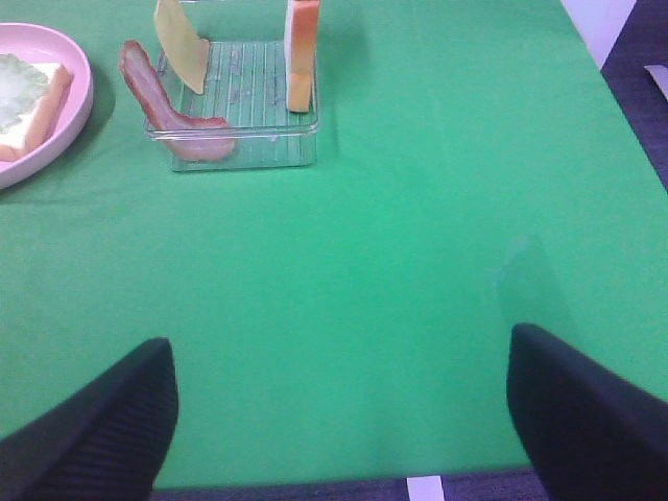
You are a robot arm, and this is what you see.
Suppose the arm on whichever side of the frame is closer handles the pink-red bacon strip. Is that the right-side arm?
no

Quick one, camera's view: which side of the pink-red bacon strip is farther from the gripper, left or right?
left

